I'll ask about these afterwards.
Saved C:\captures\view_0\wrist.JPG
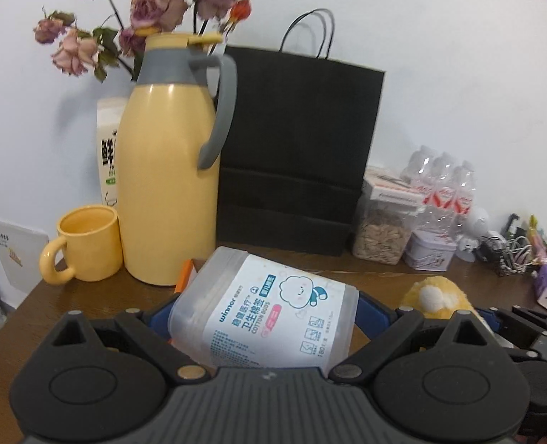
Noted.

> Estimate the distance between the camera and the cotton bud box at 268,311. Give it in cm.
11.3
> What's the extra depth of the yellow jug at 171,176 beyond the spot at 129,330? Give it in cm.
19.8
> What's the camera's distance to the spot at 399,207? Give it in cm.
40.1
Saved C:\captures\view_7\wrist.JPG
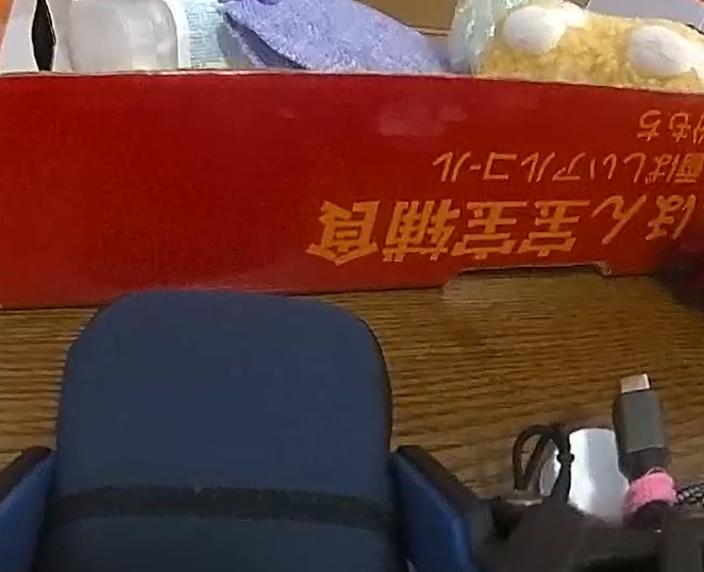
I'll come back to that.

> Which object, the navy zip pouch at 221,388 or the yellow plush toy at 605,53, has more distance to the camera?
yellow plush toy
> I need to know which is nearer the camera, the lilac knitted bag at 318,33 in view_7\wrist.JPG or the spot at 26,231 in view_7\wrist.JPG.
spot at 26,231 in view_7\wrist.JPG
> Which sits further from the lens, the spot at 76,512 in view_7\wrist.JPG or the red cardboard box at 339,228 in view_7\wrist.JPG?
red cardboard box at 339,228 in view_7\wrist.JPG
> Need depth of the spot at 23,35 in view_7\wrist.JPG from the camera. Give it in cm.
22.5
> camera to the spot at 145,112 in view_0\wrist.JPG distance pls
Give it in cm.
24.7
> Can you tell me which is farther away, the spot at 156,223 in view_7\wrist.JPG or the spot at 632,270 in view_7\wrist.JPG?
spot at 632,270 in view_7\wrist.JPG
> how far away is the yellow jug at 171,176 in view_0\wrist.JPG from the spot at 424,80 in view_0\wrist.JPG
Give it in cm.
51.9
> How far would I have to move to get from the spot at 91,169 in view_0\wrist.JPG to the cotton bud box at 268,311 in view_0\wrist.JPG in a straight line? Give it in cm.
61.9
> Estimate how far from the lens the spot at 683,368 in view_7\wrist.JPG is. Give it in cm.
22.8
